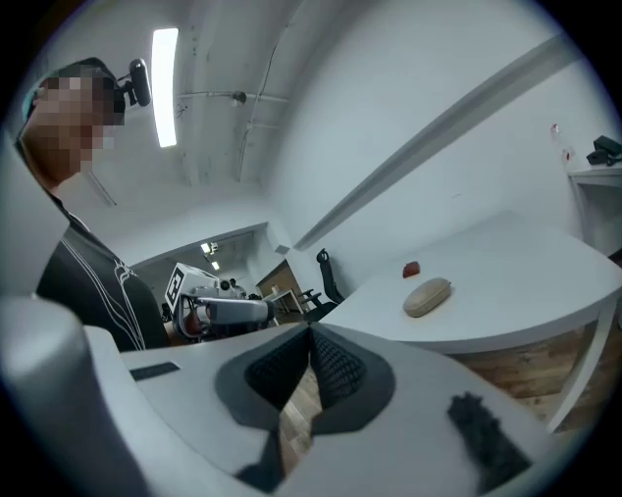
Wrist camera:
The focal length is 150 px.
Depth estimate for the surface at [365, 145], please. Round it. Looks like 99 centimetres.
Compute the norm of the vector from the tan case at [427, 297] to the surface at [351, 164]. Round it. They're about 119 centimetres apart.
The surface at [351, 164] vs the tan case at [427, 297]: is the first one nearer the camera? no
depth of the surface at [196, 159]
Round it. 162 centimetres or so.
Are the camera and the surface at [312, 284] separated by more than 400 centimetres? no
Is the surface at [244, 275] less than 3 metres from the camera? no
